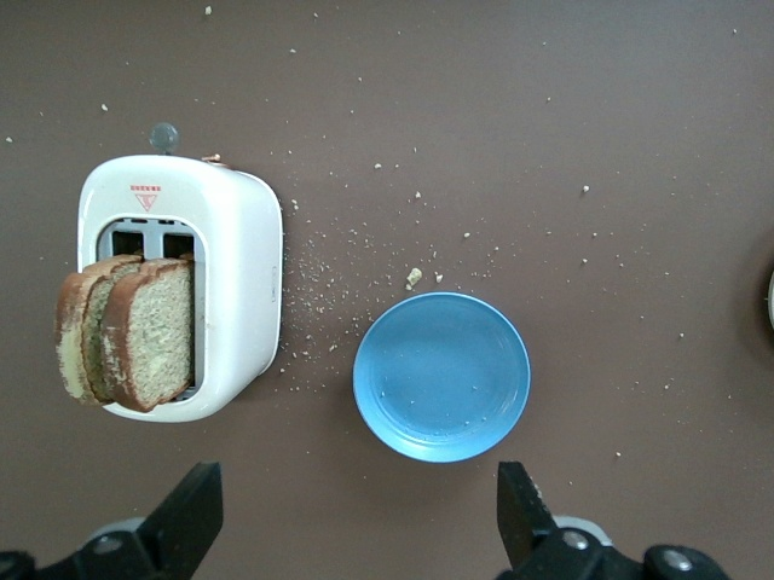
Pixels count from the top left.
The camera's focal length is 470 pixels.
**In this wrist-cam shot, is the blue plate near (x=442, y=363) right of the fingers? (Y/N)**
Y

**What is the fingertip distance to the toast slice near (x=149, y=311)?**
roughly 23.6 cm

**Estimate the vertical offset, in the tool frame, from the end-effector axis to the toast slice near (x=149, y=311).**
3.6 cm up

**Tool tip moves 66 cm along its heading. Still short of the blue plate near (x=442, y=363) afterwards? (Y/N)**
N

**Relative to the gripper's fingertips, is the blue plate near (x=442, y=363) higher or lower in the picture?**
higher

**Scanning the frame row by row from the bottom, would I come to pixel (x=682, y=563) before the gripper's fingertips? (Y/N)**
Y

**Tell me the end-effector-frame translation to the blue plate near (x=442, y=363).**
6.8 cm right; 4.8 cm down; 37.2 cm forward

